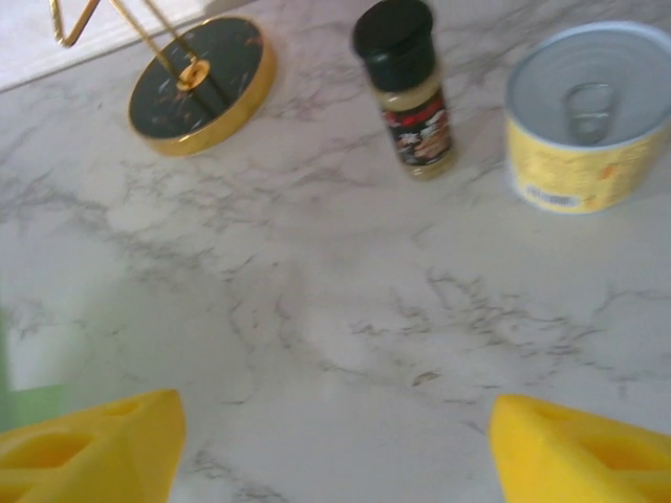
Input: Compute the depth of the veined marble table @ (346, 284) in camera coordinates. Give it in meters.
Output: 0.264 meters
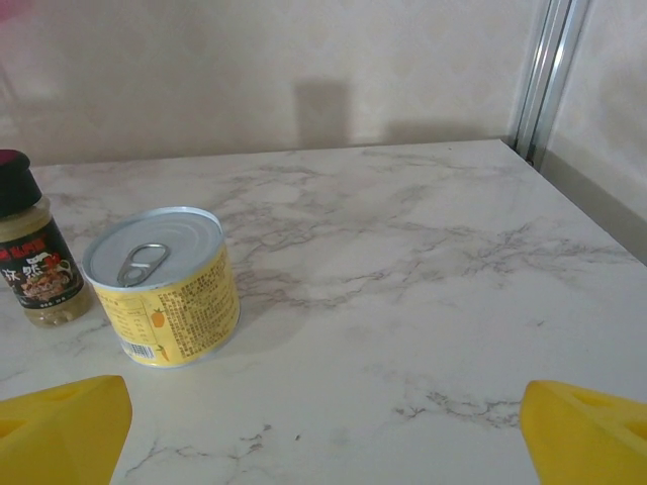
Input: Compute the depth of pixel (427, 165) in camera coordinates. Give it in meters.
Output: 0.434 meters
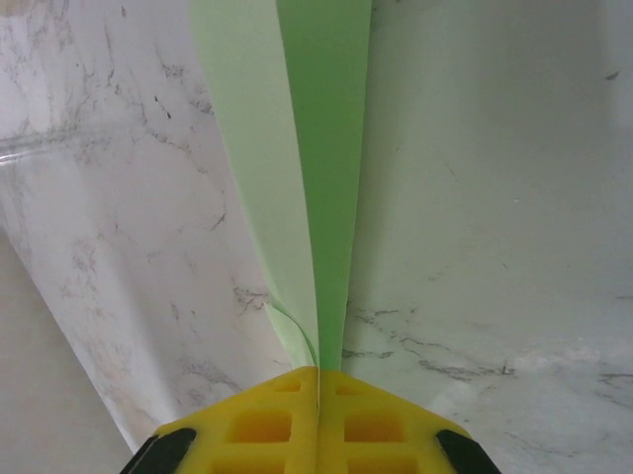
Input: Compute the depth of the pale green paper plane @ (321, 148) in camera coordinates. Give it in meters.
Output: 0.116 meters
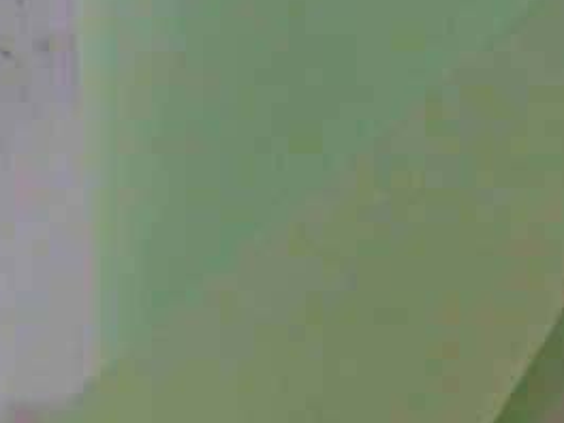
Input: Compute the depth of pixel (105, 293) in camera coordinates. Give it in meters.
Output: 0.118 meters
